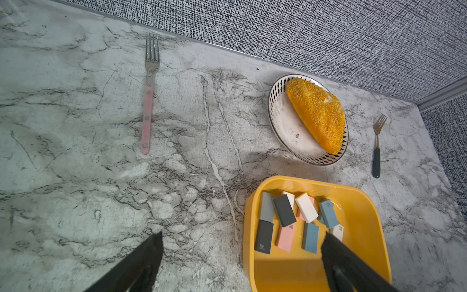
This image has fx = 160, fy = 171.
> Say whether the arm needs to shift left or right to align with the pink-handled fork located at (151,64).
left
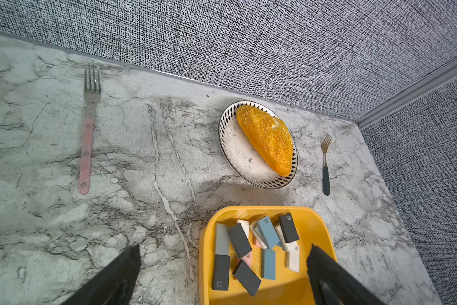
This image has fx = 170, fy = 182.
> Say whether the arm needs to shift left or right to align with the green-handled fork located at (326,186).
right
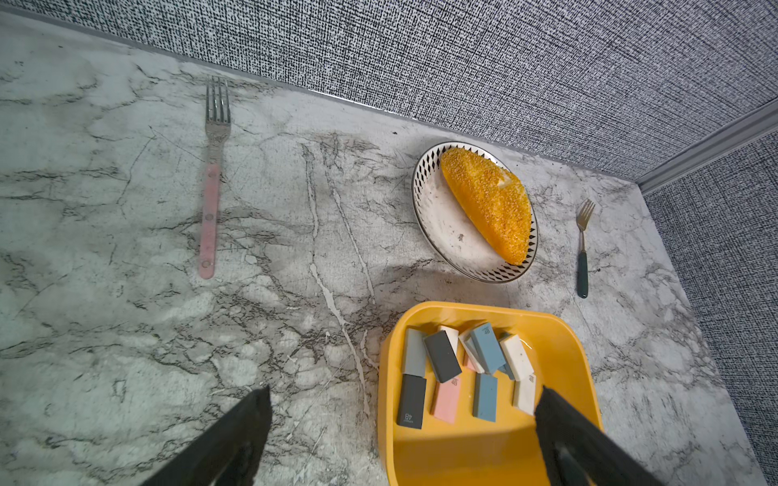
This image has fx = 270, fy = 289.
> Say whether the arm needs to shift left or right to align with the patterned plate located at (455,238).
right
